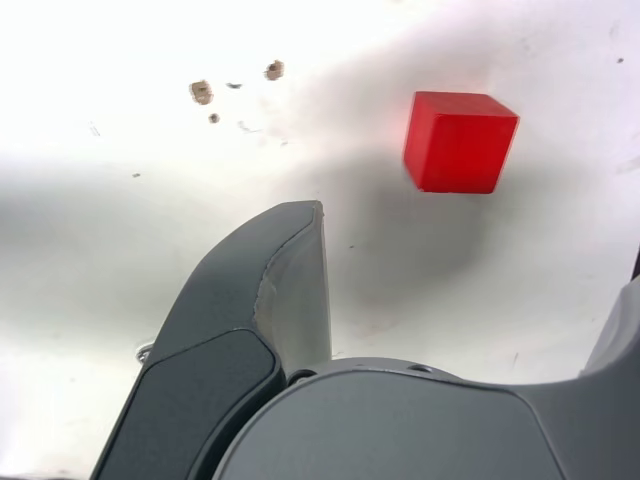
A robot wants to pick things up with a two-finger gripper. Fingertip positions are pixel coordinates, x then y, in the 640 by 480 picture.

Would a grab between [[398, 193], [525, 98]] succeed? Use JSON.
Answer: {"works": true}

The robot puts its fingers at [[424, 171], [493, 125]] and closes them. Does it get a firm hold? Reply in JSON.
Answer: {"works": false, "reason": "finger_hits_object"}

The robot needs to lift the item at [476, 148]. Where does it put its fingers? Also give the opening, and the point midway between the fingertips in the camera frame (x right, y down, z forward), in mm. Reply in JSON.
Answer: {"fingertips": [[370, 144], [523, 126]], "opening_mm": 82, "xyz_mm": [70, -56, 209]}

